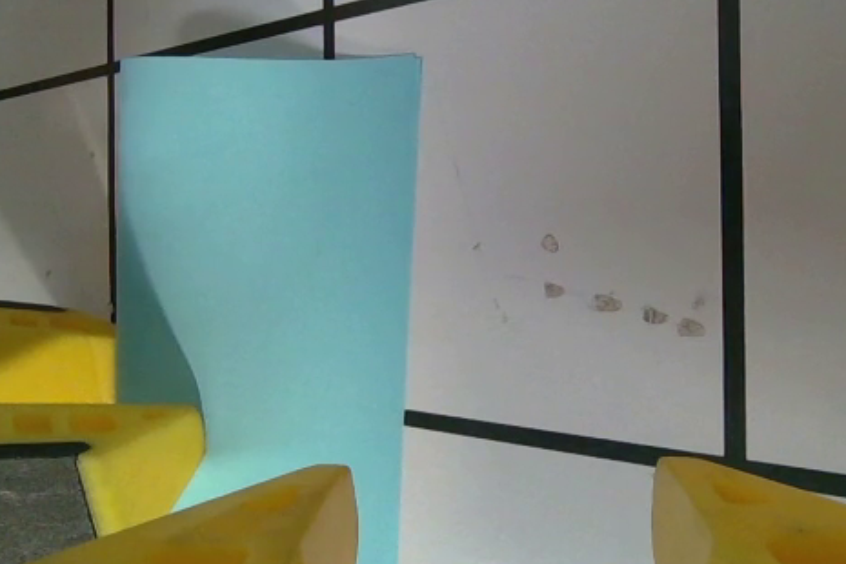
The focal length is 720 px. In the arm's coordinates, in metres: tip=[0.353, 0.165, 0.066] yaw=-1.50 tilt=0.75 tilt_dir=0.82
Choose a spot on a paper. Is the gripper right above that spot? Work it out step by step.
Paper: at (270, 171)
Spot straight below the gripper: (650, 424)
Gap right in the image ≈ -0.097 m
Gap up in the image ≈ 0.057 m
Image right, in the arm's axes = (cos(yaw), sin(yaw)) = (cos(-1.50), sin(-1.50)) = (0.071, -0.997)
Image up, in the arm's axes = (-sin(yaw), cos(yaw)) = (0.997, 0.071)
Move = gap right × image right + gap up × image up = -0.097 × (0.071, -0.997) + 0.057 × (0.997, 0.071) = (0.050, 0.101) m
Goal = tip + move = (0.353, 0.165) + (0.050, 0.101) = (0.403, 0.266) m
Distance to move = √(0.050² + 0.101²) = 0.113 m
Lined up (within 0.02 m)? 0.113 ≥ 0.02, so no
